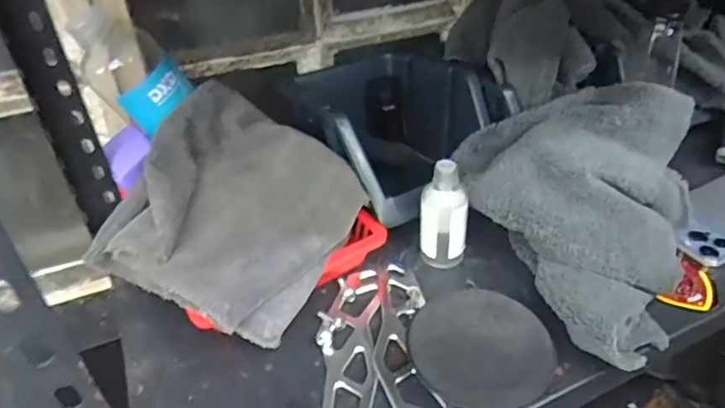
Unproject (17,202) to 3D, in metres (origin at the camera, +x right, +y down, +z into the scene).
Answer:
(-0.343, -0.002, 0.585)

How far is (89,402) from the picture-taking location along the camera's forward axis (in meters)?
0.205

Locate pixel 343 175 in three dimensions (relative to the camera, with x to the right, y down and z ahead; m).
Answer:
(-0.016, -0.024, 0.470)

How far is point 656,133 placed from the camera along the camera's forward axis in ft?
1.417

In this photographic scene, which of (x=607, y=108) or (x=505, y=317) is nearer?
(x=505, y=317)

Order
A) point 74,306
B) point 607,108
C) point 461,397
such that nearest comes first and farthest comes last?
point 461,397, point 607,108, point 74,306

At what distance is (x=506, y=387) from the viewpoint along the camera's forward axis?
0.360m

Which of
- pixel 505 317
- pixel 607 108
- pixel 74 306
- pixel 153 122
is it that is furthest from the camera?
pixel 74 306

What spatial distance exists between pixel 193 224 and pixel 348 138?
0.462 feet

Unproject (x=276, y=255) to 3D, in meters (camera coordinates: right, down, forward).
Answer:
(-0.064, 0.038, 0.428)

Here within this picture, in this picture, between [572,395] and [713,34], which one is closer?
[572,395]

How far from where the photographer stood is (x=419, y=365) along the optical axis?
0.372 m

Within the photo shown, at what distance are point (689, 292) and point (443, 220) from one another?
0.198 metres

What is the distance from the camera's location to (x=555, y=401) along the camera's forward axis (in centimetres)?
37.6

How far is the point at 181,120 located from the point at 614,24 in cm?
40.5

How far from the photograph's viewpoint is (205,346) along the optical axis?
421 millimetres

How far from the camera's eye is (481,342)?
14.87 inches

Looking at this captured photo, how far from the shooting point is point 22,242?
0.611 meters

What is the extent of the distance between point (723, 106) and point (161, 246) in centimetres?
52.7

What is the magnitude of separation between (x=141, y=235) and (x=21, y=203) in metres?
0.225

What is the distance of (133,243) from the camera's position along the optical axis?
44.0 centimetres

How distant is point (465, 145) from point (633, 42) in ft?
0.679
